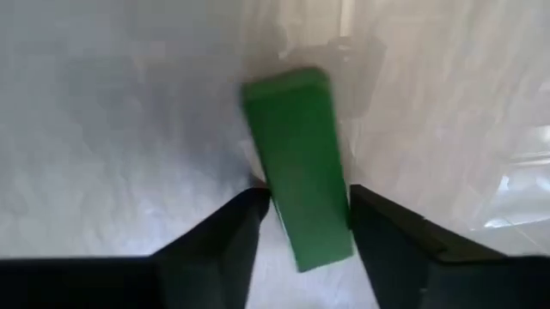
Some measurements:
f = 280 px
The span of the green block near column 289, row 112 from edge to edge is 2.4 cm.
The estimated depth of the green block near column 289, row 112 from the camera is 7.9 cm.
